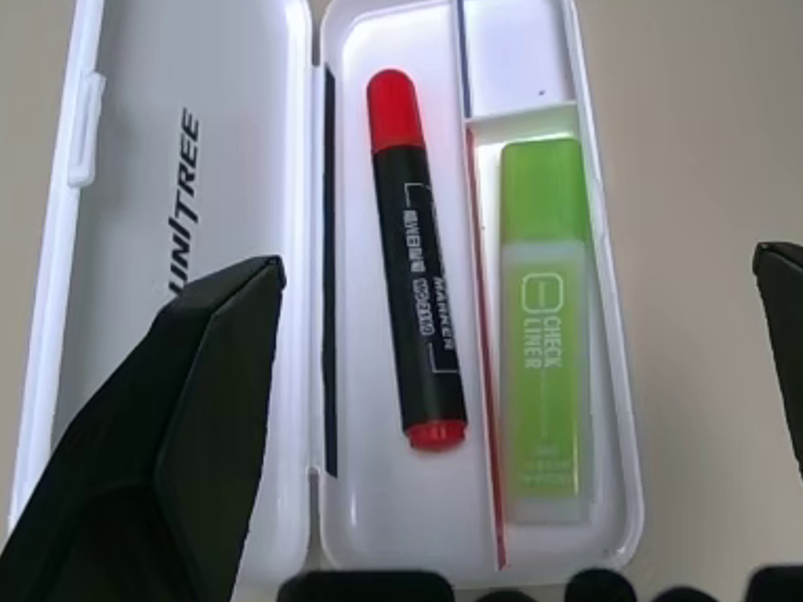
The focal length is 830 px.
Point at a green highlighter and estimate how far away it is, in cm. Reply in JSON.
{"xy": [546, 215], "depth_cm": 24.3}
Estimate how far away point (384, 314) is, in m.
0.25
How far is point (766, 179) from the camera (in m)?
0.25
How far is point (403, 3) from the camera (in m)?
0.29
